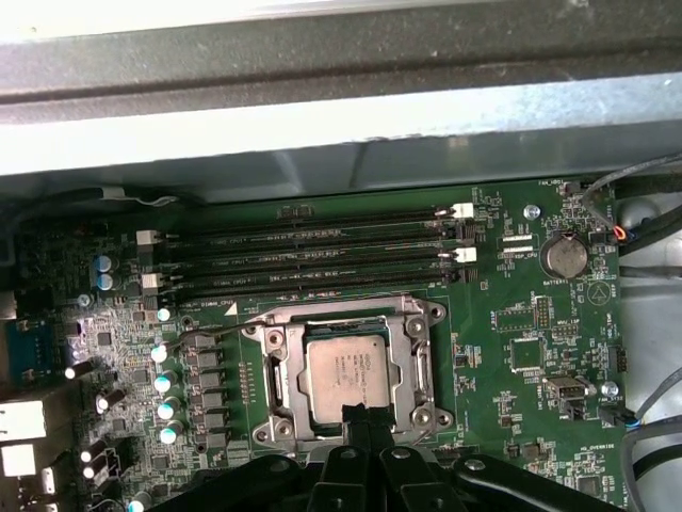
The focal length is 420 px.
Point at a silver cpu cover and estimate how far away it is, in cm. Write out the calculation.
Position in the image: (318, 372)
Opposite edges: (264, 380), (431, 366)
Size in pixels = √((431 - 264)² + (380 - 366)²) = 168 px
True size ≈ 8.3 cm
Depth = focal length · true size / size in pixels = 420 · 8.3 / 168 = 20.8 cm
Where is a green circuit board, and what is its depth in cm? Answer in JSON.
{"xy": [522, 328], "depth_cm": 21.4}
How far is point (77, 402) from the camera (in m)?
0.210
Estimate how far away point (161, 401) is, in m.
0.214
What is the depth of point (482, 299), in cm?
21.3
